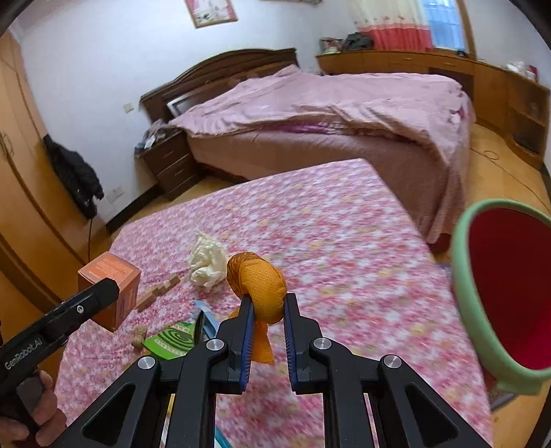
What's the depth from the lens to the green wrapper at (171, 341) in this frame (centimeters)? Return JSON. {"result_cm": 17.3}
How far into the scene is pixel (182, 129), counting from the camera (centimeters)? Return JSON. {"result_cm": 167.7}
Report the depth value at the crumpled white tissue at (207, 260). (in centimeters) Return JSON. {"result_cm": 24.2}
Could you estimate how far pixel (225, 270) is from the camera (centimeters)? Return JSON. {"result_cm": 24.0}
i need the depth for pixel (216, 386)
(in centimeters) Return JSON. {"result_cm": 5.8}
